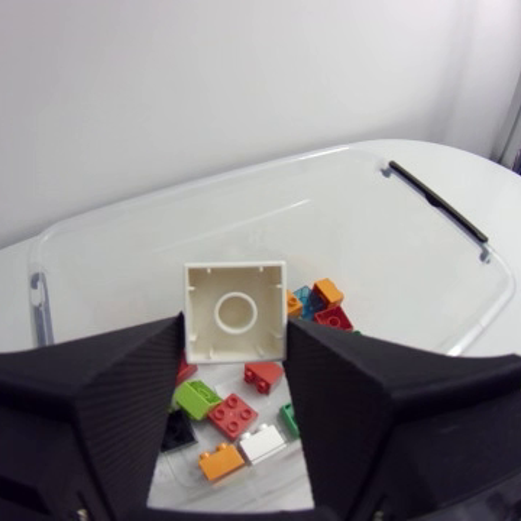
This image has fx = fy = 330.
What width must the gripper clear to close on the white brick?

Somewhere near 3.1 centimetres.

Distance of the white brick from the lens?

10.1 centimetres or so.

